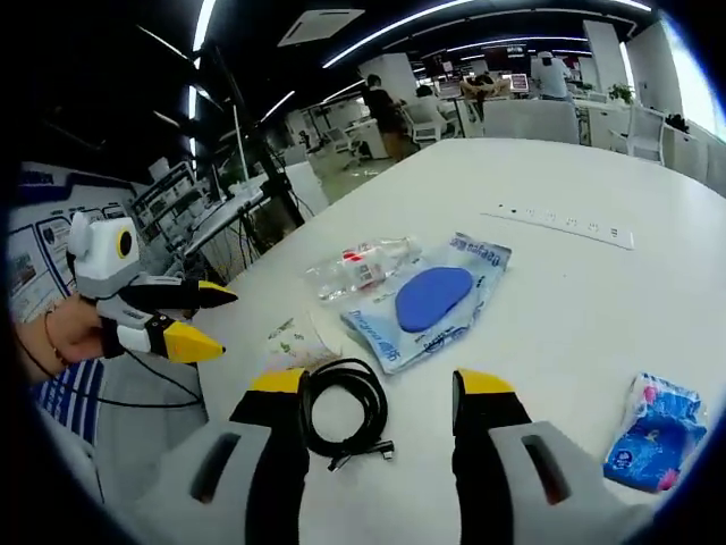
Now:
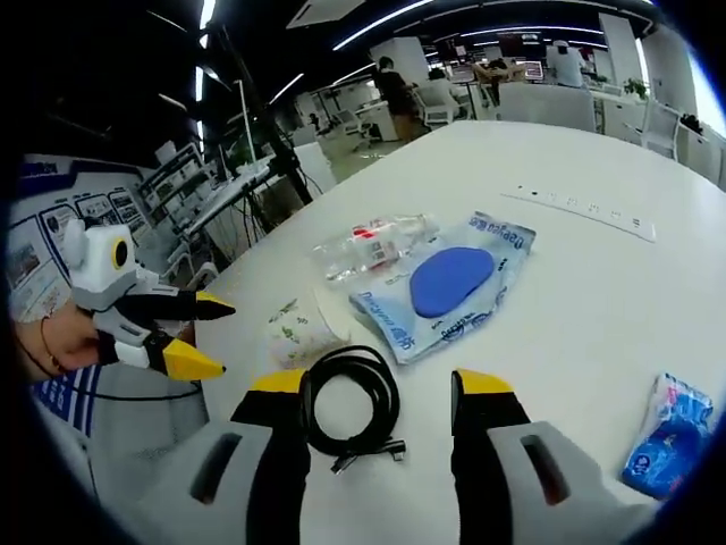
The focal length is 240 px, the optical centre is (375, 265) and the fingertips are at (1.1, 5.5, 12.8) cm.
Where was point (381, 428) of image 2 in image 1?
[372, 430]
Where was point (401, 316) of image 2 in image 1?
[387, 331]
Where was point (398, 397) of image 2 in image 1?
[386, 403]
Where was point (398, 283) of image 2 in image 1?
[385, 301]
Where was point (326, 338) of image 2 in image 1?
[320, 353]
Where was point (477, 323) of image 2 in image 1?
[456, 335]
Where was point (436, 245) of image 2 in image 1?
[419, 266]
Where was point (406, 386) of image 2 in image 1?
[392, 394]
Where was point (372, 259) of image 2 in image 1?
[360, 280]
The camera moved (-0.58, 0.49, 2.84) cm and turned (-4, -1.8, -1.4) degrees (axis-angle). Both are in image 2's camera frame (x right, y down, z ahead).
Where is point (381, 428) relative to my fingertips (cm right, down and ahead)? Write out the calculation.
Same point in image 1: (372, 430)
Lens distortion: too large to triangulate
Depth by eye ≈ 16.3 cm
Right of the camera ≈ 0.5 cm
Down from the camera ≈ 13.4 cm
From the fingertips = (right, down, depth) - fingertips = (0.5, 13.4, 16.3) - (1.1, 5.5, 12.8) = (-0.6, 7.9, 3.5) cm
If I closed now, would that point be between the fingertips? no
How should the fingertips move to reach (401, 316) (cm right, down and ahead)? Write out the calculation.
Same point in image 1: (387, 331)
Lens distortion: small
Without the rotation = (387, 331) rotated by (4, 1.8, 1.4) degrees = (393, 314)
Parallax in x = 393 - 401 = -8 px, too small to triangulate
Depth by eye ≈ 24.3 cm
Right of the camera = (x - centre x) * depth / focal length = (401 - 375) * 24.3 / 240 = 2.6 cm
Down from the camera = (y - centre y) * depth / focal length = (316 - 265) * 24.3 / 240 = 5.2 cm
From the fingertips = (right, down, depth) - fingertips = (2.6, 5.2, 24.3) - (1.1, 5.5, 12.8) = (1.5, -0.3, 11.5) cm
If I closed now, would that point be between the fingertips? no
